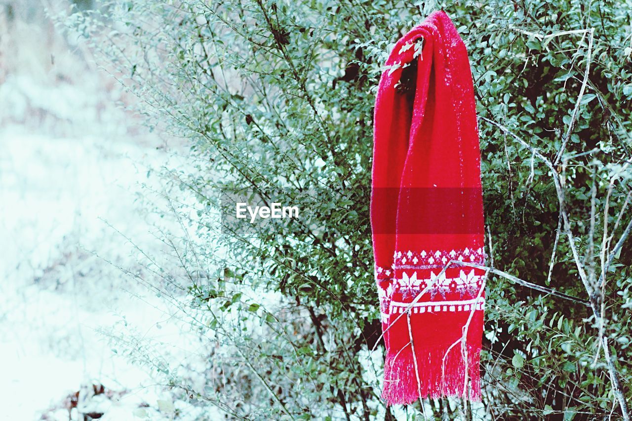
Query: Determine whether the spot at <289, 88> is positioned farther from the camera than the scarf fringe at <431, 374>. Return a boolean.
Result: true
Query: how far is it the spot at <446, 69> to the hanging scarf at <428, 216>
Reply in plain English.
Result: Around 31 cm.
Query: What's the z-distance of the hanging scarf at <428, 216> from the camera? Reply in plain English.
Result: Its depth is about 152 cm.
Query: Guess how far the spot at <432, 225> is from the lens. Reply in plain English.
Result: Roughly 153 cm from the viewpoint.
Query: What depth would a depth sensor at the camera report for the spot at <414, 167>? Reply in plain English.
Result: 153 cm.
